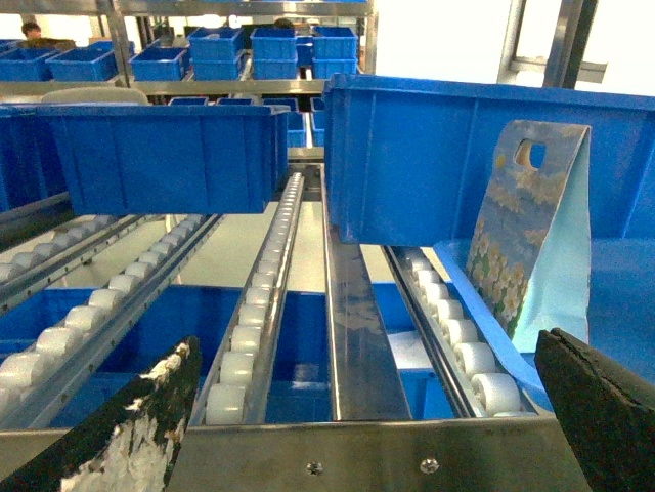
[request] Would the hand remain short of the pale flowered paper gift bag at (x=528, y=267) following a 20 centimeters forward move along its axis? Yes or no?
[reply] No.
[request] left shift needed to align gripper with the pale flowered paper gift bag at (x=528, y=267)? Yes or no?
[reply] No.
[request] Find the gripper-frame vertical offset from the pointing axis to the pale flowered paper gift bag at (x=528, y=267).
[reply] Down by 7.4 centimeters.
